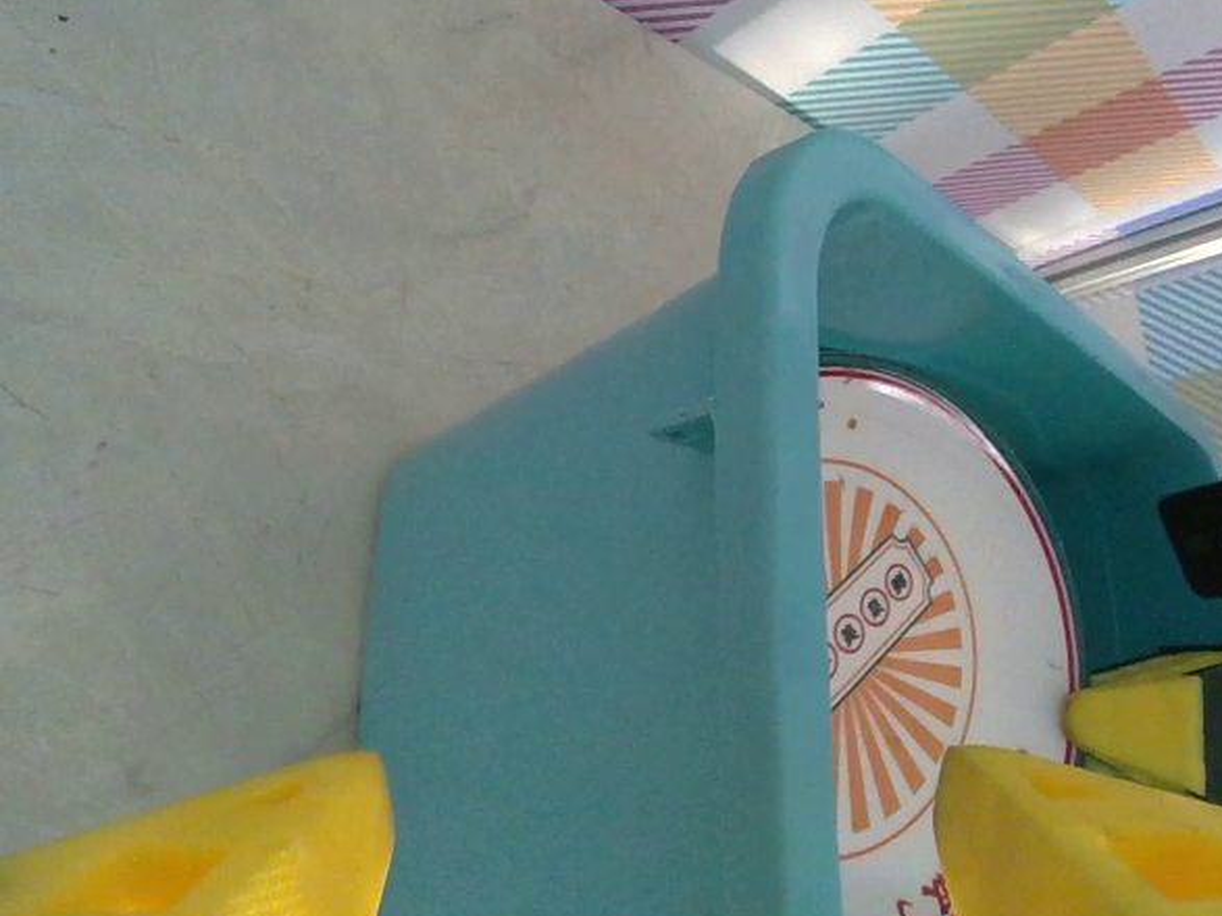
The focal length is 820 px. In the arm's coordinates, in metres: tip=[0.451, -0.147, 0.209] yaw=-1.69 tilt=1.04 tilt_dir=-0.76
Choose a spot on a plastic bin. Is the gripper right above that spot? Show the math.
Plastic bin: pixel (594, 708)
Where the gripper would land: (162, 765)
Error right in the picture ~ 0.038 m
Error up in the picture ~ 0.012 m
Picture right, in the arm's axes = (cos(yaw), sin(yaw)) = (cos(-1.69), sin(-1.69)) = (-0.119, -0.993)
Picture up, in the arm's axes = (-sin(yaw), cos(yaw)) = (0.993, -0.119)
Move = error right * picture right + error up * picture up = 0.038 * (-0.119, -0.993) + 0.012 * (0.993, -0.119) = (0.007, -0.039) m
Target = tip + move = (0.451, -0.147) + (0.007, -0.039) = (0.458, -0.186) m
Distance to move = sqrt(0.007**2 + (-0.039)**2) = 0.040 m
Lined up (within 0.02 m)? 0.040 >= 0.02, so no
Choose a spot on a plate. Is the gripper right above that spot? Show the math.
Plate: pixel (950, 646)
Where the gripper would land: (162, 765)
Error right in the picture ~ 0.174 m
Error up in the picture ~ 0.033 m
Picture right, in the arm's axes = (cos(yaw), sin(yaw)) = (cos(-1.69), sin(-1.69)) = (-0.119, -0.993)
Picture up, in the arm's axes = (-sin(yaw), cos(yaw)) = (0.993, -0.119)
Move = error right * picture right + error up * picture up = 0.174 * (-0.119, -0.993) + 0.033 * (0.993, -0.119) = (0.012, -0.177) m
Target = tip + move = (0.451, -0.147) + (0.012, -0.177) = (0.463, -0.324) m
Distance to move = sqrt(0.012**2 + (-0.177)**2) = 0.177 m
Lined up (within 0.02 m)? 0.177 >= 0.02, so no
